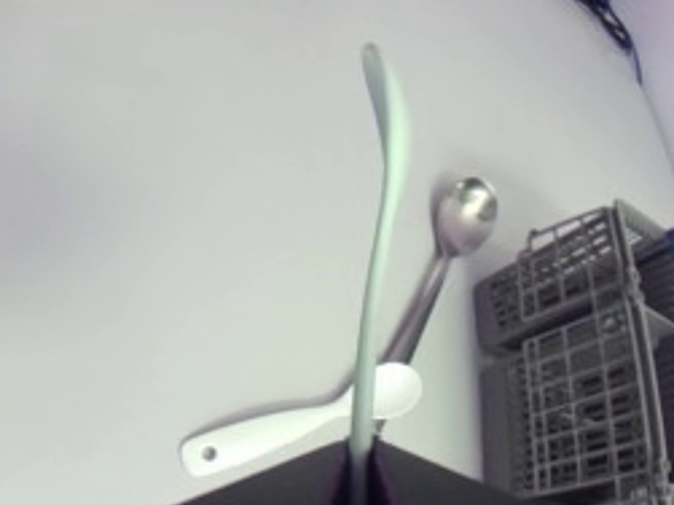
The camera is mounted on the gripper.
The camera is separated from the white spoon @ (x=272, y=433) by 10.3 in.
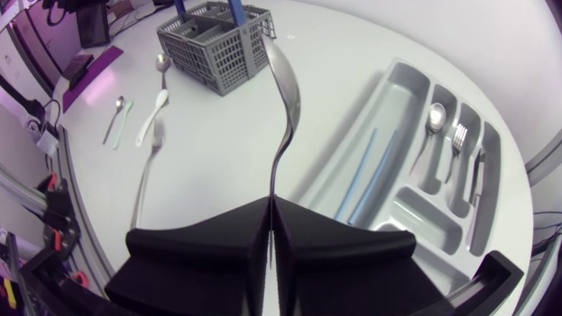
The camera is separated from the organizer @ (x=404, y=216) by 8.9 in.
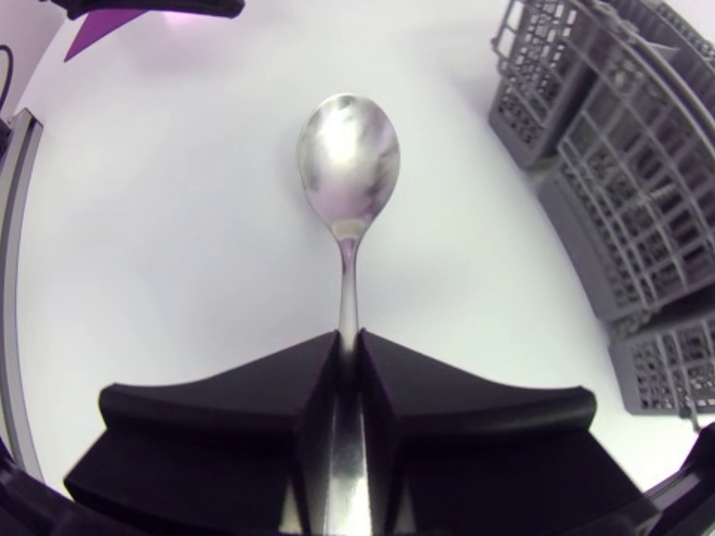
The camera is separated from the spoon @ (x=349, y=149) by 5.0 in.
